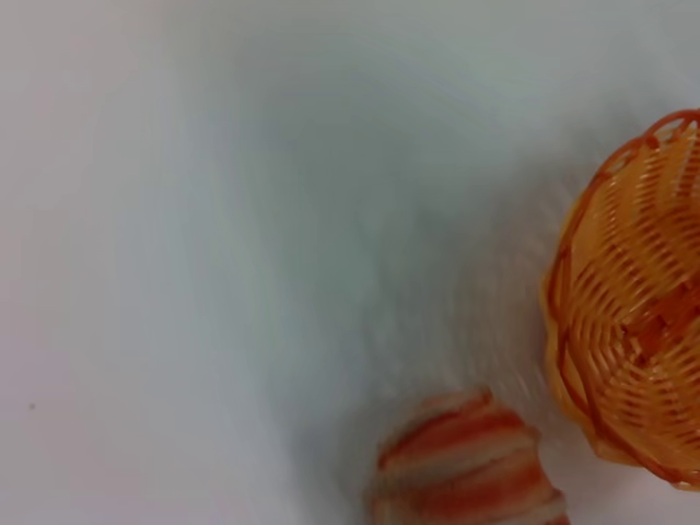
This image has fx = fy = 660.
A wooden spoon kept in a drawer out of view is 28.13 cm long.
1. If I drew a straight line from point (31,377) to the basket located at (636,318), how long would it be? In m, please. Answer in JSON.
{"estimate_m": 0.210}
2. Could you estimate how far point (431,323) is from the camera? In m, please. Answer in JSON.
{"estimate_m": 0.246}
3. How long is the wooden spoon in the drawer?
The wooden spoon is 28.13 cm long.
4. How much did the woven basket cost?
The photo can't tell.
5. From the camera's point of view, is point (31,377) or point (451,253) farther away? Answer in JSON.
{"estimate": "point (451,253)"}
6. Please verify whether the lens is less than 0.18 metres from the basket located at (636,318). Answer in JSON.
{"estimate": false}
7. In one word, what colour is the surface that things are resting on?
White
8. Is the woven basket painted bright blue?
No, it's orange-brown.
